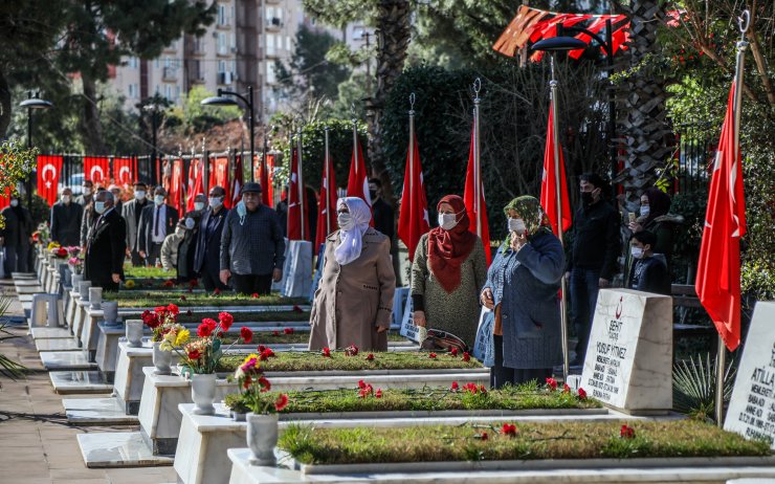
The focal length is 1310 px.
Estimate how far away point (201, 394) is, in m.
8.19
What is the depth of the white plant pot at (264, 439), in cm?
650.8
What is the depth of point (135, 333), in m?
11.84
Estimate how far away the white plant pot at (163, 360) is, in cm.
1021.1
